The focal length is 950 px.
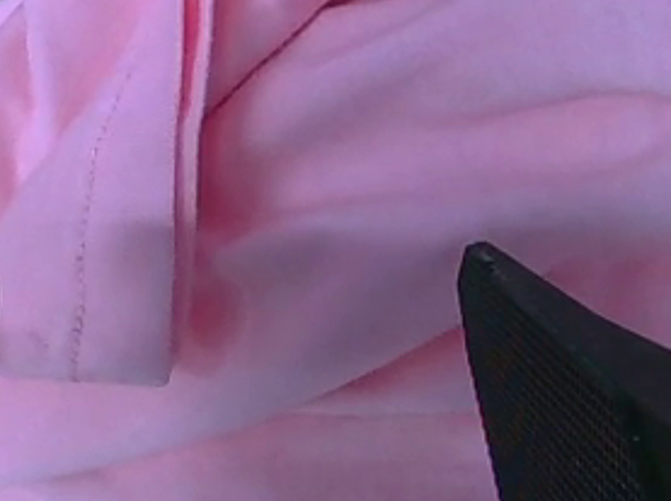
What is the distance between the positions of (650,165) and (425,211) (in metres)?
0.037

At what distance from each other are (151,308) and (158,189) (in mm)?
22

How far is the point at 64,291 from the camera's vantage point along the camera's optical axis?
170mm

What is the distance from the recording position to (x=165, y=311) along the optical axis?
16.9cm

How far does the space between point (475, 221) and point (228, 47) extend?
5.3cm

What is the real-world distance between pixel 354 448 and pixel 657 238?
7.0cm

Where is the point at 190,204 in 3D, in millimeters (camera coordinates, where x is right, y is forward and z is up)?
(-25, 165, 8)

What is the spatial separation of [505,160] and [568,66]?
19mm

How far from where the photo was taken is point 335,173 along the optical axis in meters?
0.170

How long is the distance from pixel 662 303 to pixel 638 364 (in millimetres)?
74

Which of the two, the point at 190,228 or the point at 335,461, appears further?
the point at 335,461

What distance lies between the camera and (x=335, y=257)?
0.173 m

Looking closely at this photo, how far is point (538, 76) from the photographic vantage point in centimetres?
15.7

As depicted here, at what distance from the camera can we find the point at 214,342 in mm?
182

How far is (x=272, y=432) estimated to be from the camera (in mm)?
195

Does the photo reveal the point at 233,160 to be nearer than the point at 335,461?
Yes

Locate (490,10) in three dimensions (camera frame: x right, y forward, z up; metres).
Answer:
(0.026, 0.157, 0.040)

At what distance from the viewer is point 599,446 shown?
94 mm

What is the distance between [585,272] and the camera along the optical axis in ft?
0.553

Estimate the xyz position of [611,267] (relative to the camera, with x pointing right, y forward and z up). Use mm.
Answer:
(47, 168, -3)

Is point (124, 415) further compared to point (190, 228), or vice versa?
point (124, 415)
